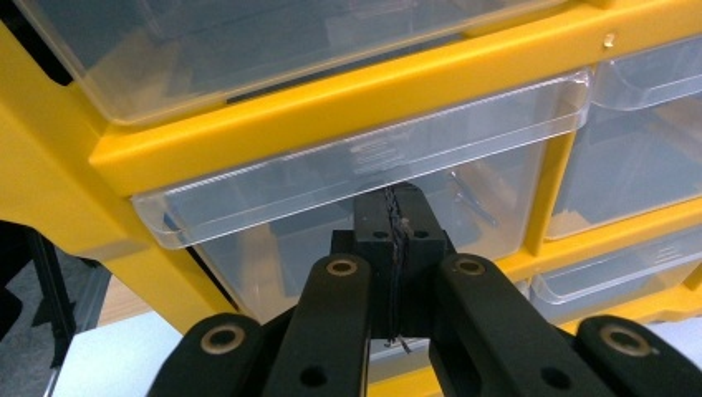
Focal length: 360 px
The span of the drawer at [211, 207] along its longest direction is 11 cm.
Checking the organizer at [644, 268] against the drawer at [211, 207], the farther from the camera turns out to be the organizer.
